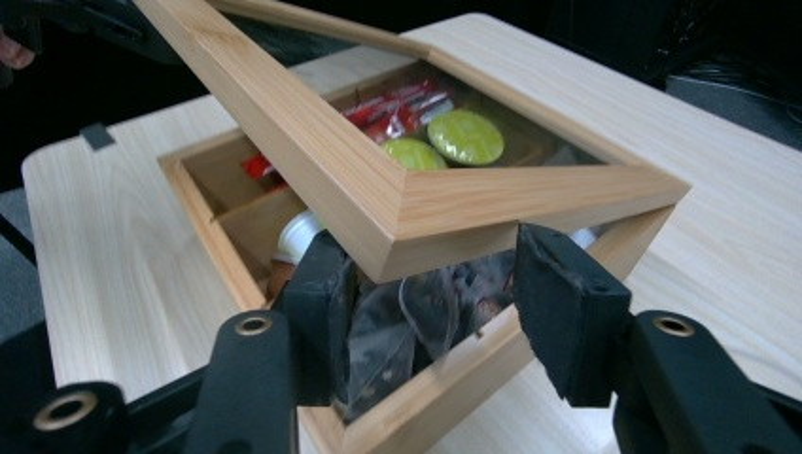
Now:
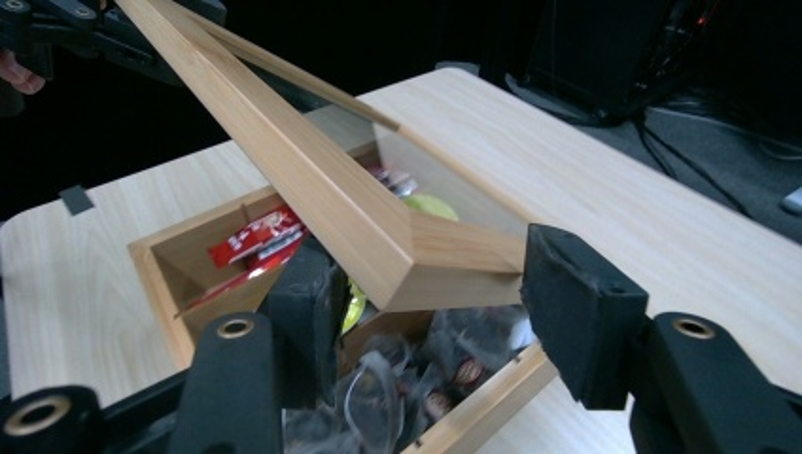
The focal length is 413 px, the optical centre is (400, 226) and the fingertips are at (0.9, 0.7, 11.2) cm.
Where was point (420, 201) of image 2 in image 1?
[456, 120]
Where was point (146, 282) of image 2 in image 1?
[178, 191]
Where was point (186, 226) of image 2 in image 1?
[218, 140]
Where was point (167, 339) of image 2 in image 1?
[204, 242]
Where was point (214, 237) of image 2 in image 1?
[246, 153]
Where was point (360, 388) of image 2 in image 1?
[412, 285]
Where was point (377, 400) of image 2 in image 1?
[430, 297]
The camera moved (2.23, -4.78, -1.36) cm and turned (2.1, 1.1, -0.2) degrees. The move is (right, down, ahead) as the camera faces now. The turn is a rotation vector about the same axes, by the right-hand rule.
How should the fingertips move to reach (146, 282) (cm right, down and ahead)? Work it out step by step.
Same point in image 1: (178, 191)
Lens distortion: small
Corrected for the turn = (178, 191) rotated by (-2.1, -1.1, 0.2) degrees = (168, 205)
Shift in y = 205 − 282 = -77 px
Pixels from centre = 205 − 226 = -21 px
Depth = (focal length × move down − pixels from centre × move ahead) ÷ shift = (413 × (-4.78) − (-21) × (-1.36)) ÷ (-77) = (-1974.14 − 28.56) ÷ (-77) = -2002.7 ÷ (-77) = 26.0 cm
Right of the camera = (x − centre x) × depth ÷ focal length = (146 − 400) × 26.0 ÷ 413 = -16.0 cm
Down from the camera = (y − centre y) × depth ÷ focal length = (282 − 226) × 26.0 ÷ 413 = 3.5 cm
Offset = (right, down, depth) − fingertips = (-16.0, 3.5, 26.0) − (0.9, 0.7, 11.2) = (-16.9, 2.8, 14.8) cm
Between the fingers? no
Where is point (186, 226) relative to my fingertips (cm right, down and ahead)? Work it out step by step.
Same point in image 1: (218, 140)
Lens distortion: small
Corrected for the turn = (218, 140) rotated by (-2.1, -1.1, 0.2) degrees = (210, 154)
Shift in y = 154 − 226 = -72 px
Pixels from centre = 154 − 226 = -72 px
Depth = (focal length × move down − pixels from centre × move ahead) ÷ shift = (413 × (-4.78) − (-72) × (-1.36)) ÷ (-72) = (-1974.14 − 97.92) ÷ (-72) = -2072.06 ÷ (-72) = 28.8 cm
Right of the camera = (x − centre x) × depth ÷ focal length = (186 − 400) × 28.8 ÷ 413 = -14.9 cm
Down from the camera = (y − centre y) × depth ÷ focal length = (226 − 226) × 28.8 ÷ 413 = 0.0 cm
Offset = (right, down, depth) − fingertips = (-14.9, 0.0, 28.8) − (0.9, 0.7, 11.2) = (-15.8, -0.7, 17.6) cm
Between the fingers? no
